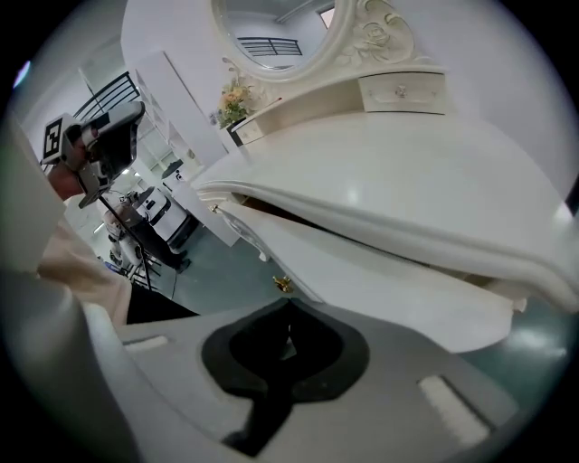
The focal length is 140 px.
Could you estimate how far the point at 345,212 is from the camera in mm?
approximately 84 mm
I'd like the distance from the camera to the point at 194,150. [mm]
approximately 913 mm
Between the point at 285,129 and the point at 188,158, which is further from where the shot was taken?
the point at 188,158
